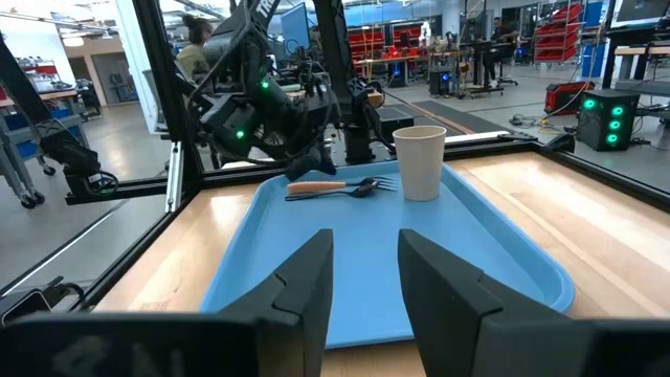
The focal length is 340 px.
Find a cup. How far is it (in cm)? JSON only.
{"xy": [420, 139], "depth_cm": 48.9}
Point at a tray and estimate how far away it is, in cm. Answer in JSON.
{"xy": [459, 220], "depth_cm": 45.9}
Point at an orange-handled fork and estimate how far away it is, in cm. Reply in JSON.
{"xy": [304, 187], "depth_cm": 61.0}
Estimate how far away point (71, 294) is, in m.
0.383
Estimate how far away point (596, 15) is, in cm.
412.8
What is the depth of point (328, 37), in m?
0.619
